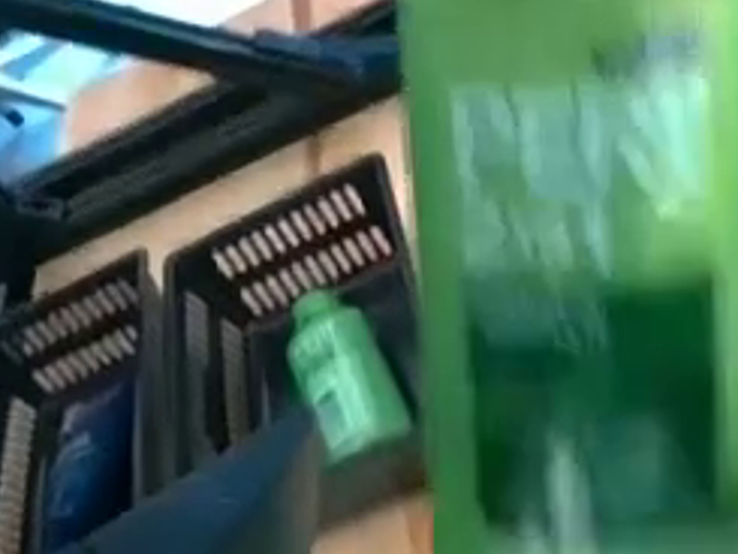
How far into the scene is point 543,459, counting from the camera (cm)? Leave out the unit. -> 10
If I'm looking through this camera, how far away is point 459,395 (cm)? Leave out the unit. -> 10
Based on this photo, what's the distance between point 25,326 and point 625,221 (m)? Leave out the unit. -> 0.45
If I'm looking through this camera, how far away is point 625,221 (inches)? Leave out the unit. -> 4
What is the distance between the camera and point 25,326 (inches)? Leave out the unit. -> 19
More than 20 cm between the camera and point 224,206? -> yes
